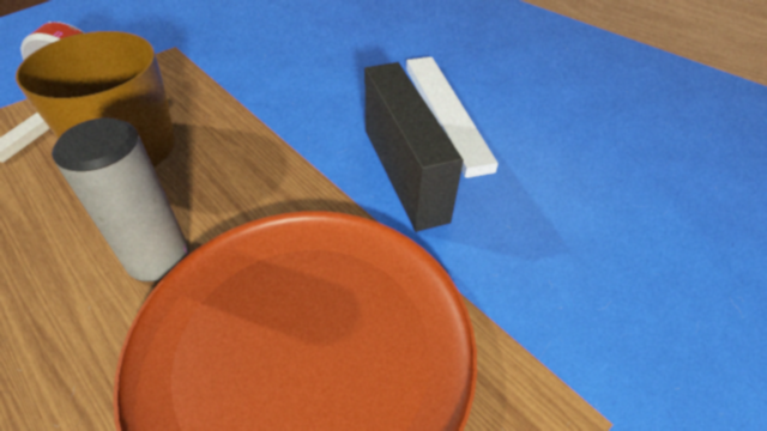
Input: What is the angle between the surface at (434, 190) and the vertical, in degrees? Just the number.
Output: 0
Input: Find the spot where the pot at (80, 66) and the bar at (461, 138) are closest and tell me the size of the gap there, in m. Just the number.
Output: 0.28
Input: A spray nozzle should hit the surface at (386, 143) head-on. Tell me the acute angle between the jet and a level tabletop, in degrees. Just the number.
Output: 0
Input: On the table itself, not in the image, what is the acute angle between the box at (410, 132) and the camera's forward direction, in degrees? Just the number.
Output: 20
